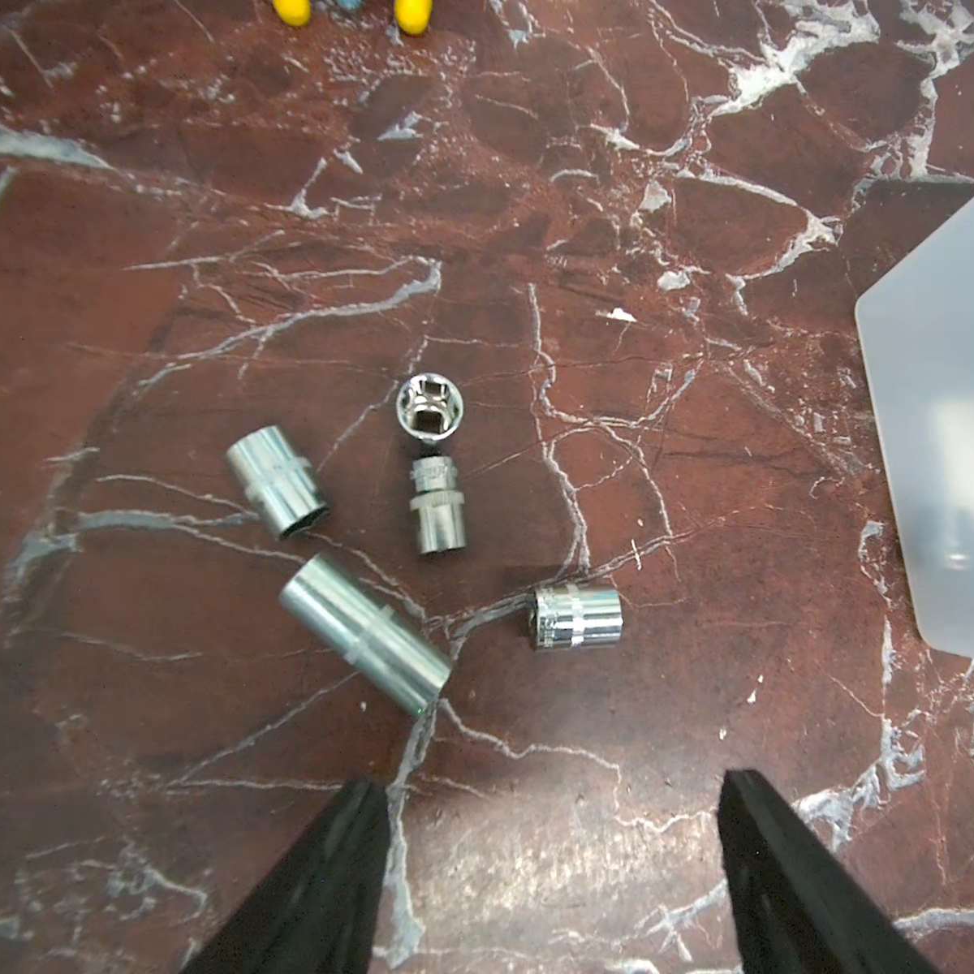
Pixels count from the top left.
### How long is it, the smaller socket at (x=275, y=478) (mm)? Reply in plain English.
About 27 millimetres.

